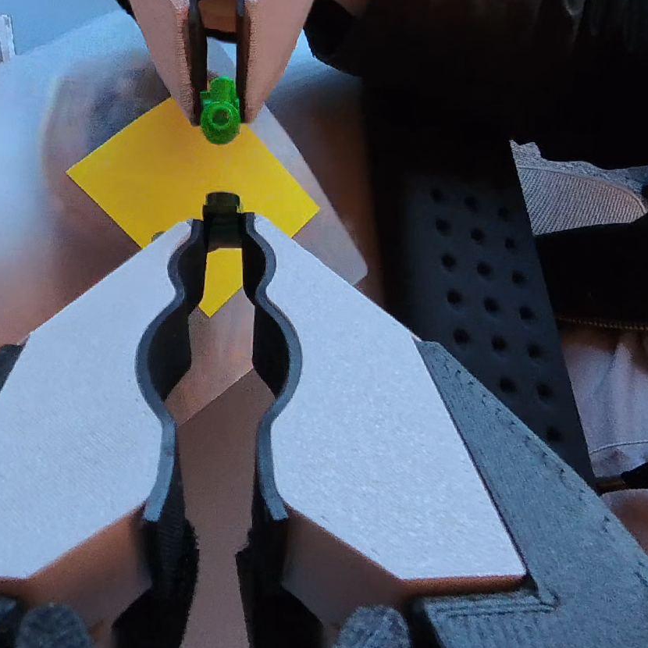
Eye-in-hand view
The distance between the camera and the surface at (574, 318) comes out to 0.443 m.
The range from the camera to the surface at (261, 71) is 0.147 m.
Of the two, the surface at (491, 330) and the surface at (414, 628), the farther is the surface at (491, 330).
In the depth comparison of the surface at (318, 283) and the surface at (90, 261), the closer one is the surface at (318, 283).
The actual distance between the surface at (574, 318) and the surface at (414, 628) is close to 0.407 m.
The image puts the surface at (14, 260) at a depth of 0.248 m.
